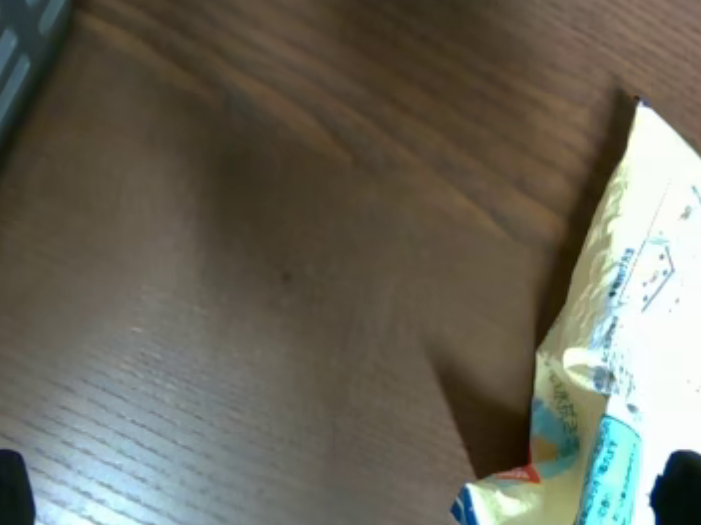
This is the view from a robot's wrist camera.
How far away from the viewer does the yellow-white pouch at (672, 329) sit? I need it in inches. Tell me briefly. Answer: About 9.8 in.
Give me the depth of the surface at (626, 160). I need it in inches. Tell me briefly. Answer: Depth: 10.3 in.
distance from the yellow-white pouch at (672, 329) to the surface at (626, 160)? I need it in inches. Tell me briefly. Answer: Approximately 2.7 in.
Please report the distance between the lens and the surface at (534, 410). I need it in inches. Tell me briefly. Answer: About 10.8 in.
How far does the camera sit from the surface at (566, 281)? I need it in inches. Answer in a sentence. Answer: The surface at (566, 281) sits about 11.5 in away.
